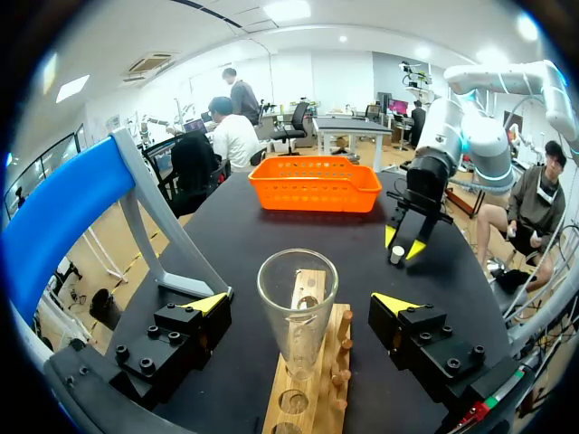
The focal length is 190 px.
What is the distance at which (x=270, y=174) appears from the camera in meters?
0.522

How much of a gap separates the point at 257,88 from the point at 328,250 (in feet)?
17.573

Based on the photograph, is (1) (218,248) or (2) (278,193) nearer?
(1) (218,248)

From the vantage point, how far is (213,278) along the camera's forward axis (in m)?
0.244

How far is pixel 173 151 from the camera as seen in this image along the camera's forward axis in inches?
36.92

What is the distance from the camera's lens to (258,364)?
0.190 m

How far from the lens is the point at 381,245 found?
0.343m

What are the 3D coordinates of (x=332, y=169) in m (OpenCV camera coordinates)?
(0.093, -0.155, 0.503)

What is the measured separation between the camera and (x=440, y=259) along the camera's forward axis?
0.294 metres

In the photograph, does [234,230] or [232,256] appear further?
[234,230]

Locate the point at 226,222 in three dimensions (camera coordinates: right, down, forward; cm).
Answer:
(-17.0, -0.8, 43.3)

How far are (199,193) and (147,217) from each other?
1.663 meters

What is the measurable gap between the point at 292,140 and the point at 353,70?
2703 mm

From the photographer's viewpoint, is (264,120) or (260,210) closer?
(260,210)

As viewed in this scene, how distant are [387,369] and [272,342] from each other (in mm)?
153

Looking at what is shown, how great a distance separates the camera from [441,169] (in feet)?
0.731

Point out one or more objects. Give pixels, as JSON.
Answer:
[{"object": "clear test tube", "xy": [298, 312]}]

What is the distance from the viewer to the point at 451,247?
316 mm
